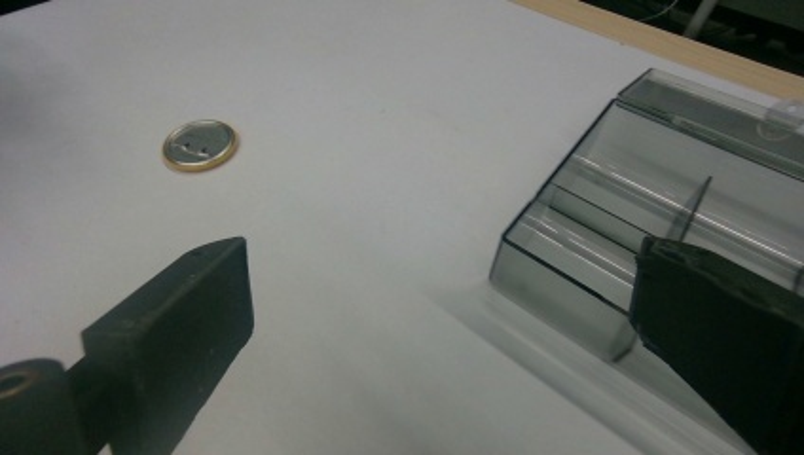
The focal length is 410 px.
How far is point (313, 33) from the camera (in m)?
0.342
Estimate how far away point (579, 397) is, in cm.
17.1
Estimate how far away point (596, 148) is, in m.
0.247
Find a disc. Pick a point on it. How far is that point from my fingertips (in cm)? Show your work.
Where the fingertips would meet: at (433, 251), depth: about 11.2 cm
Disc: at (198, 145), depth: about 25.3 cm
Ahead = object depth - fingertip depth = 25.3 - 11.2 = 14.1 cm
Right of the fingertips: about -13.4 cm
Down from the fingertips: about -5.7 cm
Distance = sqrt(ahead^2 + right^2 + down^2) = sqrt(14.1^2 + (-13.4)^2 + (-5.7)^2) = 20.3 cm
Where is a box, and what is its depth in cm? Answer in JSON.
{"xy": [664, 190], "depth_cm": 23.6}
